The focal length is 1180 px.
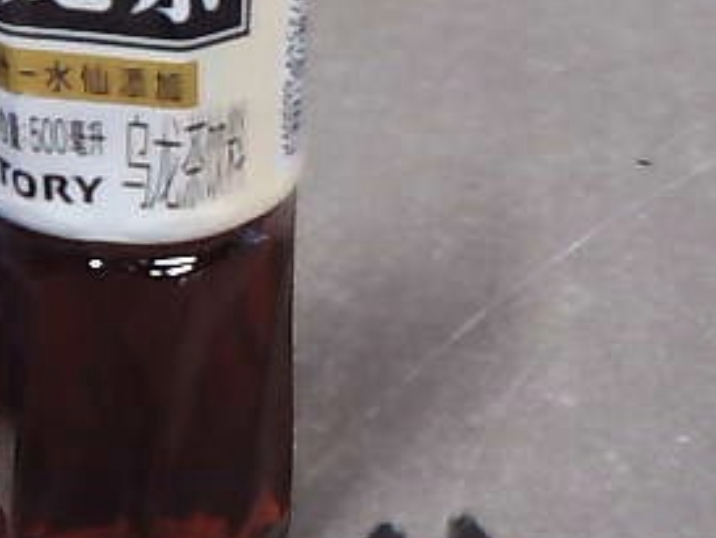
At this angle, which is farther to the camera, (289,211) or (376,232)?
(376,232)

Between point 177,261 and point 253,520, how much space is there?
7.2 cm

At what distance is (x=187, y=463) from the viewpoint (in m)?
0.22

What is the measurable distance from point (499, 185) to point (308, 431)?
14.6 cm

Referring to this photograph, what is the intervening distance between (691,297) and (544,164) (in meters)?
0.09

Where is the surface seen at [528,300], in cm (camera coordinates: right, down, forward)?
(5.2, 1.0, 35.6)

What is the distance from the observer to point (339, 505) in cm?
28.1

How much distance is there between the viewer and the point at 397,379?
1.053ft

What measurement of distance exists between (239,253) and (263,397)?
0.123ft

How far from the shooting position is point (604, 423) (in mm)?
311

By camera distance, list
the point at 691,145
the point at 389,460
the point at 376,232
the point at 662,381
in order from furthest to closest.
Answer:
the point at 691,145
the point at 376,232
the point at 662,381
the point at 389,460

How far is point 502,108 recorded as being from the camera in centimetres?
46.4

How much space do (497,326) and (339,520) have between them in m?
0.09

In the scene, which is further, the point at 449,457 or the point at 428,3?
the point at 428,3

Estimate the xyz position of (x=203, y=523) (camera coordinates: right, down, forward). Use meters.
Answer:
(-0.030, 0.050, 0.235)

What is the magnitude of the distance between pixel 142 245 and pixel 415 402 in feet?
0.45

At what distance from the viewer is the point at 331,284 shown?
0.36 metres

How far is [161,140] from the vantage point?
7.16 inches

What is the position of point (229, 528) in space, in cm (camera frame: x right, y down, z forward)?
(-2.6, 5.2, 23.9)

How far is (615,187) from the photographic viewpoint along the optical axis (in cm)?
41.8

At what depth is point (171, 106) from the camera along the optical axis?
179 millimetres

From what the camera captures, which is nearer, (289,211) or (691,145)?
(289,211)

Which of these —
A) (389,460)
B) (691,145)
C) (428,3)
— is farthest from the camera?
(428,3)
